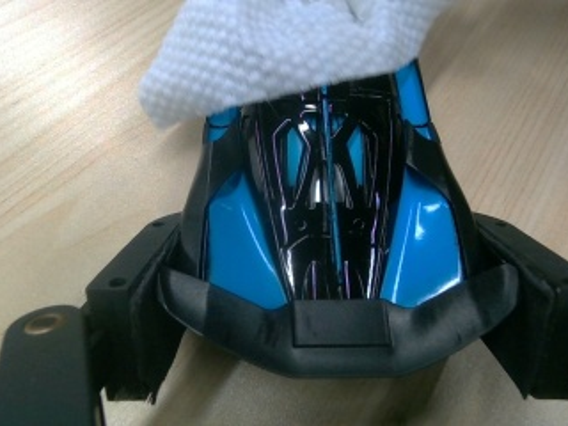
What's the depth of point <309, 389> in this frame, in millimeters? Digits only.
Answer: 93
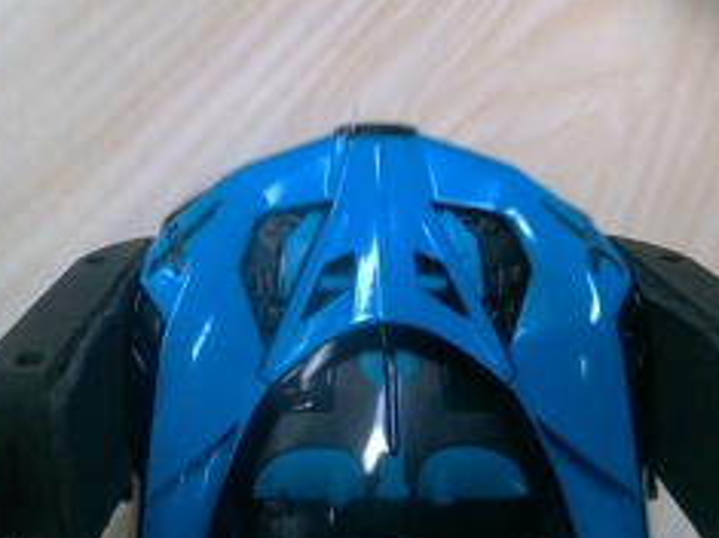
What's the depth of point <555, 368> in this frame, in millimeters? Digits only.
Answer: 76
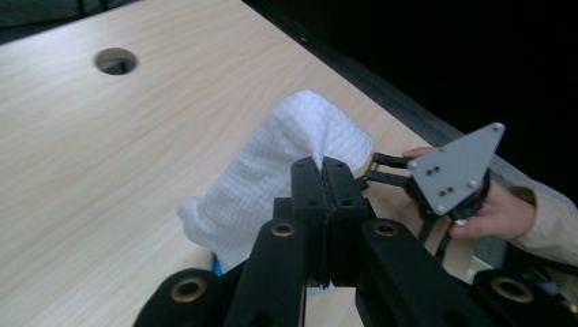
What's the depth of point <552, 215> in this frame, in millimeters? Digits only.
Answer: 305
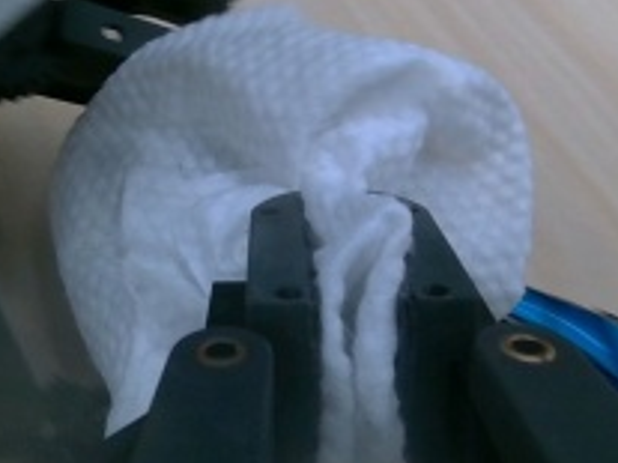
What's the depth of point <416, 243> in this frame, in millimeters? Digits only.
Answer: 86
